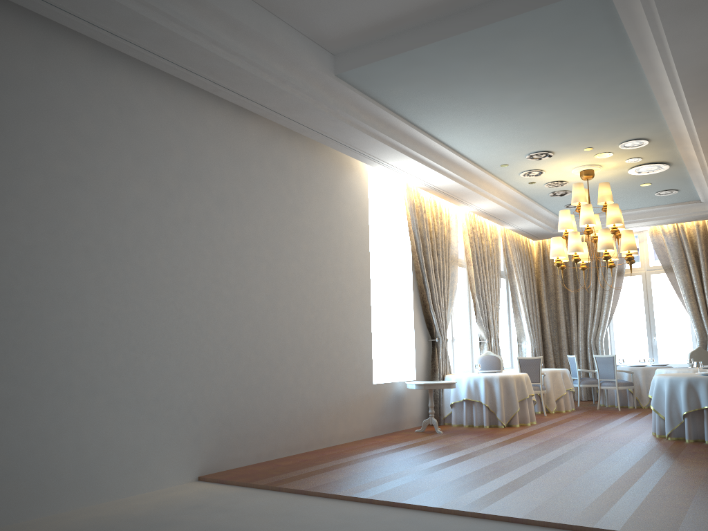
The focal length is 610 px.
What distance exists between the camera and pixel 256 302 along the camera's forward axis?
7271 mm

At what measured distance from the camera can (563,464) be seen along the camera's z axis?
650cm

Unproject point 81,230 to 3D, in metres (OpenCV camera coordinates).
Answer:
(-2.43, -0.31, 5.47)

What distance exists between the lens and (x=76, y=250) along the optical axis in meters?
5.40

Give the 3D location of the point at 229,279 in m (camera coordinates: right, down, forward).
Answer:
(-1.41, 0.16, 6.93)

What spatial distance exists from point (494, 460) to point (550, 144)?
16.2ft

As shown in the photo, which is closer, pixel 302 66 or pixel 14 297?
pixel 14 297

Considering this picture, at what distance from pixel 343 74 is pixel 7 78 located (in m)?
3.35

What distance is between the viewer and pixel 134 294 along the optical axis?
5859 millimetres

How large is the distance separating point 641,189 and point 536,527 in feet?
31.3

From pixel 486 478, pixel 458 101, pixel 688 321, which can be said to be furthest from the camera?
pixel 688 321

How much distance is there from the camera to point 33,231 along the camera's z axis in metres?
5.10

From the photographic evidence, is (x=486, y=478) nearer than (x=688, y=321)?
Yes

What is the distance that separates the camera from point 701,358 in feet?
40.3

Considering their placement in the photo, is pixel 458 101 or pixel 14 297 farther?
pixel 458 101

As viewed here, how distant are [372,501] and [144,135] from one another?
13.5ft

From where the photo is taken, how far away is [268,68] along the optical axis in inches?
248

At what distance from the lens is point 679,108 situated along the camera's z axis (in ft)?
24.8

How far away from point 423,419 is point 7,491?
6.95m

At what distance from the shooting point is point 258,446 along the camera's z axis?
706cm

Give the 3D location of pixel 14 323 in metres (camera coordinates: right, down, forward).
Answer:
(-2.71, 0.47, 4.89)

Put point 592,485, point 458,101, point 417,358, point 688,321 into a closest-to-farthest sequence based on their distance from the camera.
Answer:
1. point 592,485
2. point 458,101
3. point 417,358
4. point 688,321

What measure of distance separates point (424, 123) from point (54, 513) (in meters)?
6.23
